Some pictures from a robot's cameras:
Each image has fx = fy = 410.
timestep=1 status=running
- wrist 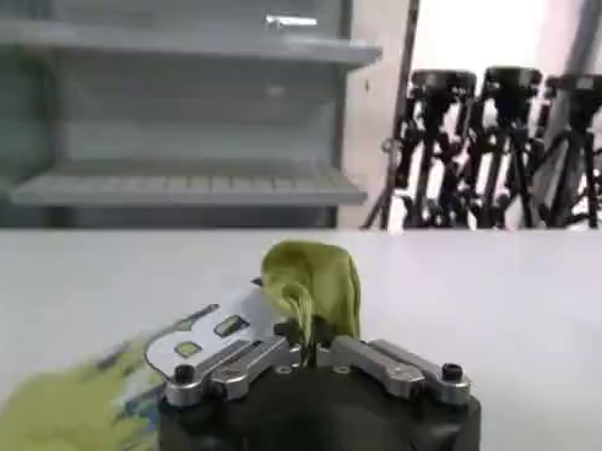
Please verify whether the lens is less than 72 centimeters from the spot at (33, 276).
Yes.
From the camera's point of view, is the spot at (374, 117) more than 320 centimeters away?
No.
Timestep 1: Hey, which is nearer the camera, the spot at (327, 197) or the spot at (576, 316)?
spot at (576, 316)
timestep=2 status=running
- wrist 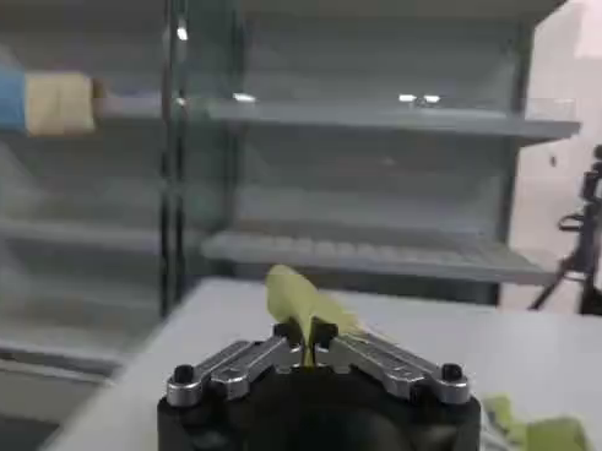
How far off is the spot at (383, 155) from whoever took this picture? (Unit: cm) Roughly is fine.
135
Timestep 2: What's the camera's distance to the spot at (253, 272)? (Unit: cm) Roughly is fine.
141
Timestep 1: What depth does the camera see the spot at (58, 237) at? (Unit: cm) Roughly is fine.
54
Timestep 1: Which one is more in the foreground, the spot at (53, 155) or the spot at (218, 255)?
spot at (218, 255)
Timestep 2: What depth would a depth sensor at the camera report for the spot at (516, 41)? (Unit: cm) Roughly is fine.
131
